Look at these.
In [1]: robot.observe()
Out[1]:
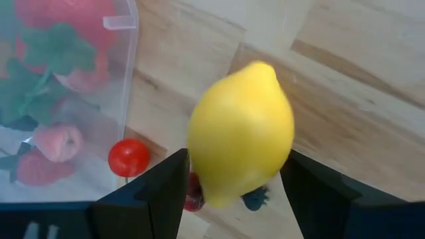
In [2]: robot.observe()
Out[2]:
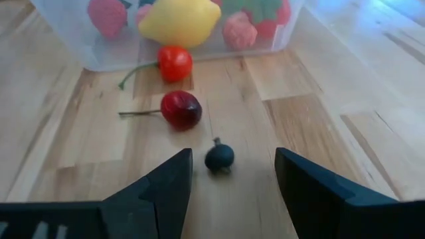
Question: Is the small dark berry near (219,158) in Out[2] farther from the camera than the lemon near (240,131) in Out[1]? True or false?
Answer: true

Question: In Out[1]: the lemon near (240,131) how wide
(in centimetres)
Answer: around 5.0 cm

